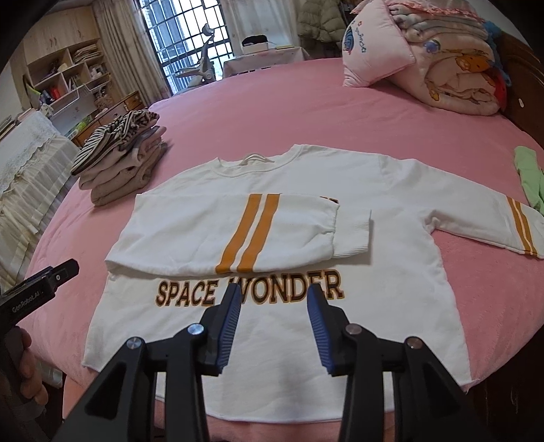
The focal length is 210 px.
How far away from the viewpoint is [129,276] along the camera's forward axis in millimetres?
273

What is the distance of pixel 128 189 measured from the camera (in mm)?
460

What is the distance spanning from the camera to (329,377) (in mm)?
149

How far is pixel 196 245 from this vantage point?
286mm

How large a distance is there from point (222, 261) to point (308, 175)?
0.206m

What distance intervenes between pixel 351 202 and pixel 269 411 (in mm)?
282

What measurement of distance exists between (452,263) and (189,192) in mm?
445

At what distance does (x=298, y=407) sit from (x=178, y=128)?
2.757 ft

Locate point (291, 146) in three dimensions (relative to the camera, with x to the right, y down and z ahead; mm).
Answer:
(42, -160, 434)

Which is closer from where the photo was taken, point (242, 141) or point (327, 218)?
point (327, 218)

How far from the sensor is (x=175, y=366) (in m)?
0.053

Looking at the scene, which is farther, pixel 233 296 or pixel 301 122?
pixel 301 122

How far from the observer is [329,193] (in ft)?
1.035

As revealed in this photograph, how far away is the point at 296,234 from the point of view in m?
0.261

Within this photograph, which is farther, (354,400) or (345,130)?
(345,130)

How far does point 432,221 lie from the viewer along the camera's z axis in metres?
0.229

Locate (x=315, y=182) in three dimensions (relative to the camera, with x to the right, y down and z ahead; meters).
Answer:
(0.071, -0.063, 0.338)

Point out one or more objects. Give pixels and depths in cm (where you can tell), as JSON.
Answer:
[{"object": "white sweatshirt", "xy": [273, 335], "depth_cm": 18.6}, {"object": "pillow", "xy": [373, 47]}, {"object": "rolled quilt", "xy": [460, 71]}, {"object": "pink bed", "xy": [273, 109], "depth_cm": 59.9}, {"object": "green garment", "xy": [531, 175]}]
